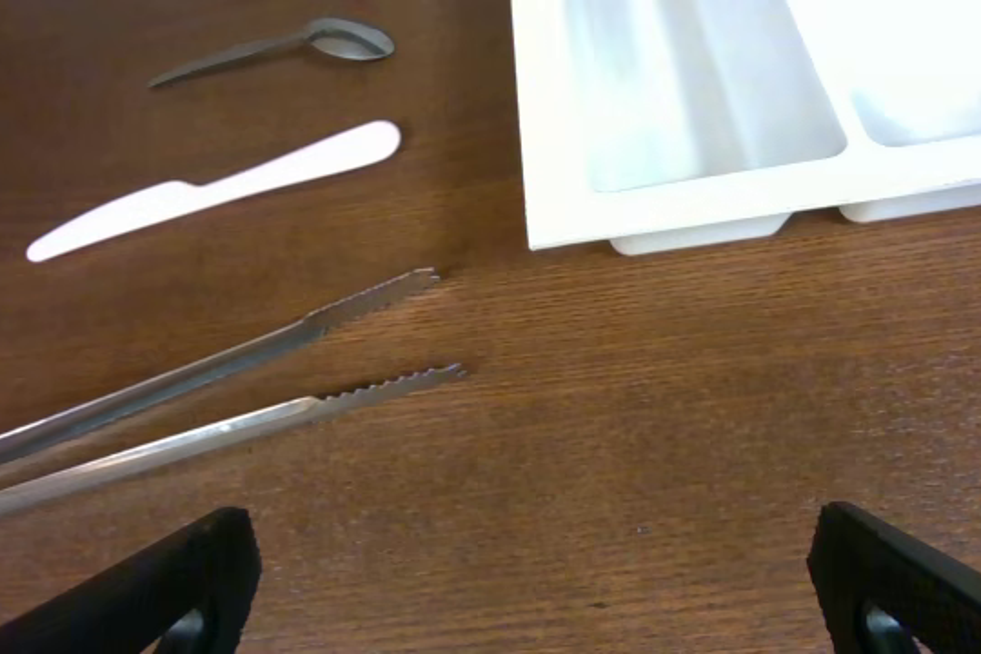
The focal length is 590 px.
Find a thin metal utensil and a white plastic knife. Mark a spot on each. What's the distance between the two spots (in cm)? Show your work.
Thin metal utensil: pixel (307, 409), depth ≈ 20.2 cm
White plastic knife: pixel (360, 146), depth ≈ 25.5 cm
Difference in the image plane ≈ 10.7 cm
Depth difference = 25.5 − 20.2 = 5.3 cm
Distance = √(difference in the image plane² + depth difference²) = √(10.7² + 5.3²) = 11.9 cm
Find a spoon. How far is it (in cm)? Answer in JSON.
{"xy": [347, 39], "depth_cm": 28.9}
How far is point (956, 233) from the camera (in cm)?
19.5
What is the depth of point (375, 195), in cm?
24.5
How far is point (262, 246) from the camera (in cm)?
24.2
